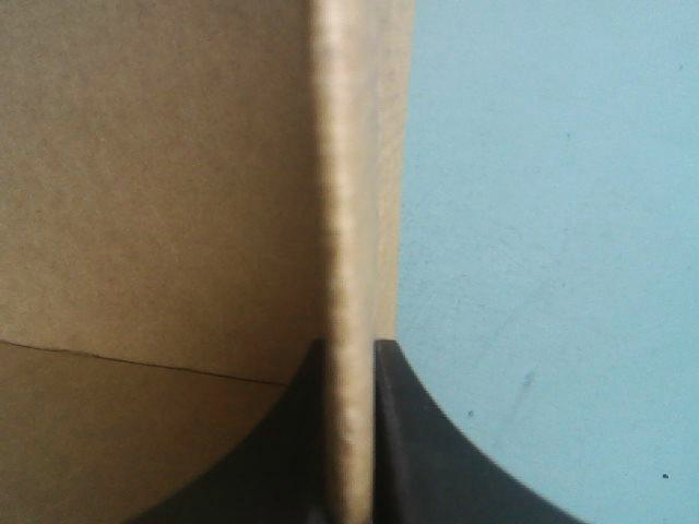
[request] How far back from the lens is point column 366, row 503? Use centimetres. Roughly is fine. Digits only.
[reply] 9
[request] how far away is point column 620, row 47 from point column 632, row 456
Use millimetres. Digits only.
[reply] 246
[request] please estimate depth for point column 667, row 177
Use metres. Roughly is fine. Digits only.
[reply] 0.33
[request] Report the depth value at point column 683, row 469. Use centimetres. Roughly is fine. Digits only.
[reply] 32
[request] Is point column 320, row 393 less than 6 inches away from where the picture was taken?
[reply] Yes
